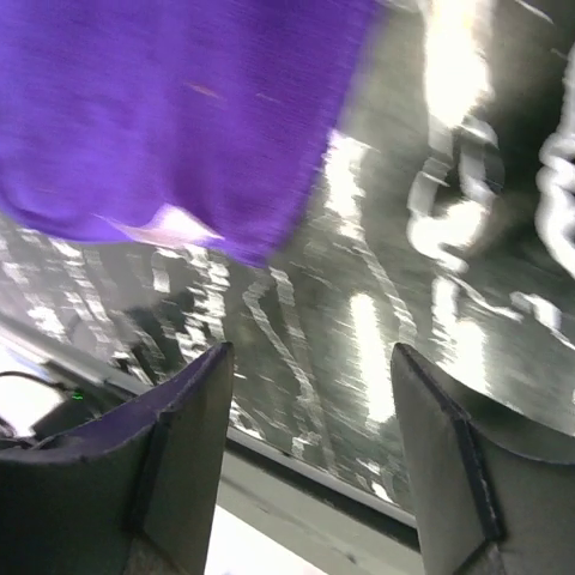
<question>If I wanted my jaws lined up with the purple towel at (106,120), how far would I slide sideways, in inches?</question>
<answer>left: 3.7</answer>
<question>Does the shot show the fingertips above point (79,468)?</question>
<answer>yes</answer>
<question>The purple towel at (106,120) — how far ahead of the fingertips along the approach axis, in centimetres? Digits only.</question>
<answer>11.6</answer>
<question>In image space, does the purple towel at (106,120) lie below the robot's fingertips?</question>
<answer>no</answer>
